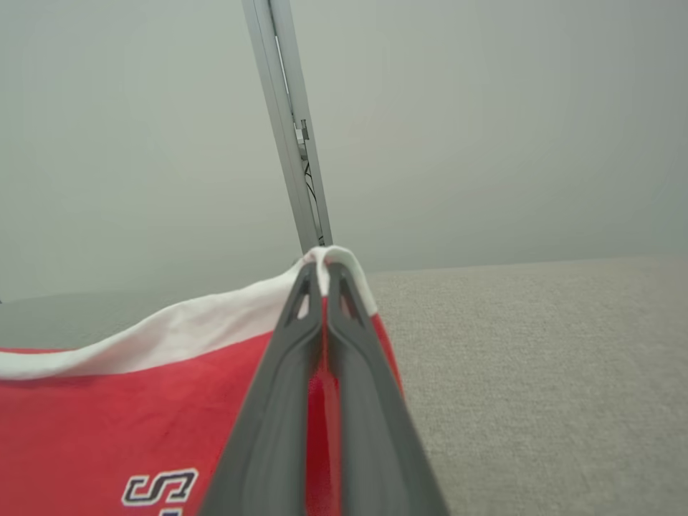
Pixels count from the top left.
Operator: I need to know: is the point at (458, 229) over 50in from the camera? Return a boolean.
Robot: false
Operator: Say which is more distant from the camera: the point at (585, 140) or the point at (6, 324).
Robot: the point at (585, 140)
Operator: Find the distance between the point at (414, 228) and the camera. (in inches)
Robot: 26.1in
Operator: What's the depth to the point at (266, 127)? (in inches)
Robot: 23.8in
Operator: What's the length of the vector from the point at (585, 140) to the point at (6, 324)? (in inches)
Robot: 34.2in
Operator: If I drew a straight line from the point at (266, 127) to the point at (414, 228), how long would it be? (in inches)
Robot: 12.7in
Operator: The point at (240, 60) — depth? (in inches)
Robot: 22.1in
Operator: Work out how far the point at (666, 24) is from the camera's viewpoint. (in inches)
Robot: 18.1in
